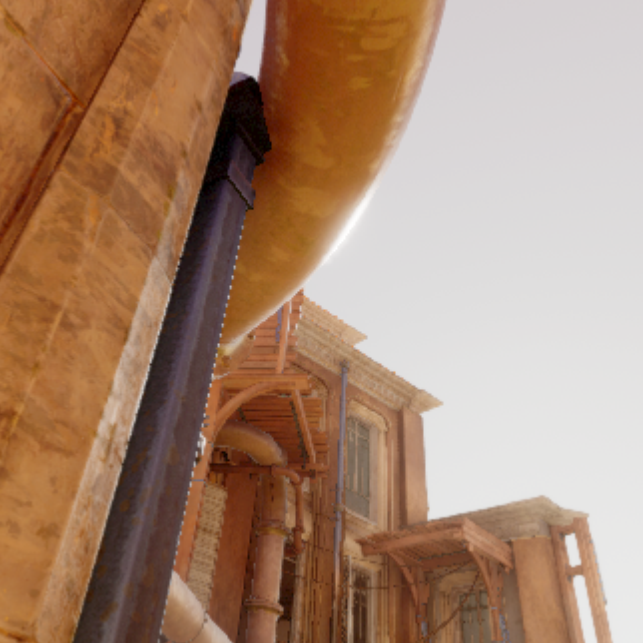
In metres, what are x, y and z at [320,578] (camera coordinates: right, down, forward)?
(-0.12, 5.35, 14.01)

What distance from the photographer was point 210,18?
1.73m

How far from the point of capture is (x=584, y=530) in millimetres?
14146

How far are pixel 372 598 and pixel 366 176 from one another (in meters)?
14.2

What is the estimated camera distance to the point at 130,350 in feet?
3.71

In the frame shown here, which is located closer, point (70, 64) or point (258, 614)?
point (70, 64)

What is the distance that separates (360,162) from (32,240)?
1.25 metres

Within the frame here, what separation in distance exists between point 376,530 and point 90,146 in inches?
634

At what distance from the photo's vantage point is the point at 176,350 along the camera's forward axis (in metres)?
1.40

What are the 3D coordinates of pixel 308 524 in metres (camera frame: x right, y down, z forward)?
(-0.39, 4.43, 14.60)

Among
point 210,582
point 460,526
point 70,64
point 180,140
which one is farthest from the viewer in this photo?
point 460,526

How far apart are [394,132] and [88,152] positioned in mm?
1109

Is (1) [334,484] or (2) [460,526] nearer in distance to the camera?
(2) [460,526]

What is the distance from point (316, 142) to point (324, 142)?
3 cm

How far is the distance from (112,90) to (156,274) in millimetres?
407

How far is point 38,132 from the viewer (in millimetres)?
1165

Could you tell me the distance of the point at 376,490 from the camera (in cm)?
1687

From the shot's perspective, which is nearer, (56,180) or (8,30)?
(56,180)

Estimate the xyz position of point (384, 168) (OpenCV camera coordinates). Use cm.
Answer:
(20, -52, 215)

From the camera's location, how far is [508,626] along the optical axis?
1433cm

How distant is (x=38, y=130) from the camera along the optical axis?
1167mm

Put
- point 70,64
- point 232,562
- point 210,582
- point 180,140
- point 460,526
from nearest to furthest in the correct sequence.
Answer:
point 70,64
point 180,140
point 210,582
point 232,562
point 460,526

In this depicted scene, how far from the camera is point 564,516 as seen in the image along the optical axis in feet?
48.9
